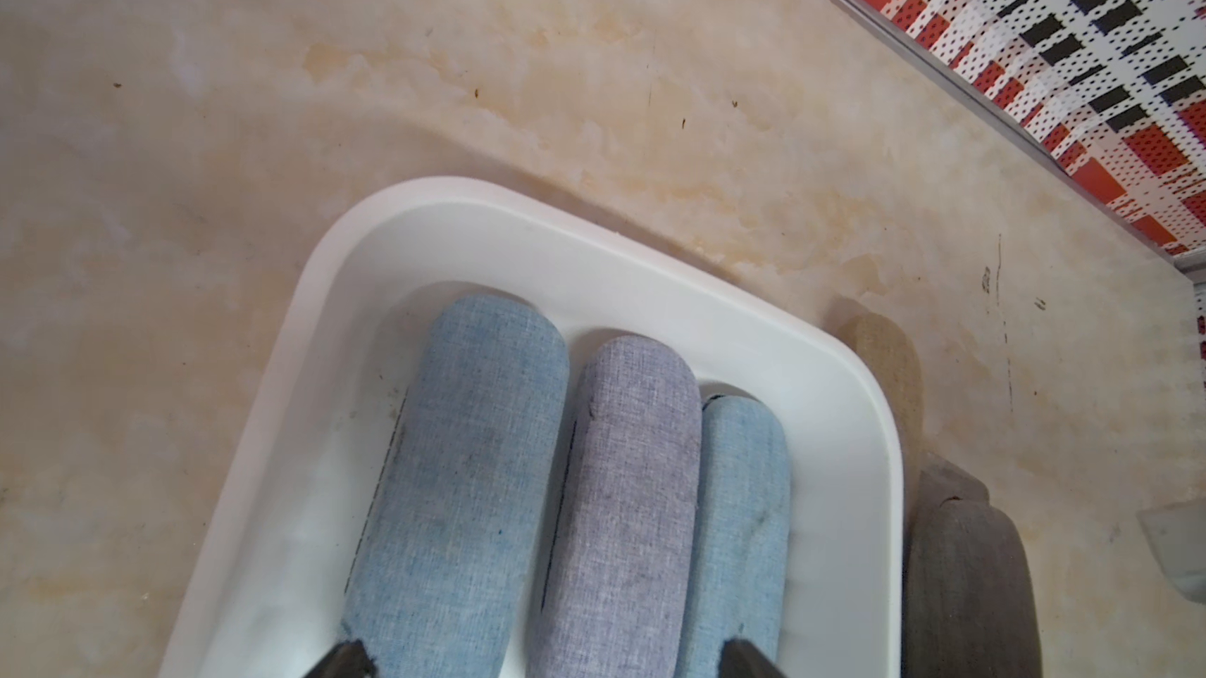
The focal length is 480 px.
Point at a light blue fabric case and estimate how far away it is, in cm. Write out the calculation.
Location: (455, 516)
Opposite edges: (373, 505), (534, 551)
Apparent size = √((534 - 373)² + (551 - 505)²) = 167 px
Real size ≈ 6.0 cm
Distance = focal length × real size / apparent size = 480 × 6.0 / 167 = 17.2 cm
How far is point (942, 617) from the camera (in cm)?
24.2
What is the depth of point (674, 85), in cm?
29.0
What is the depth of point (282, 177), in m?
0.201
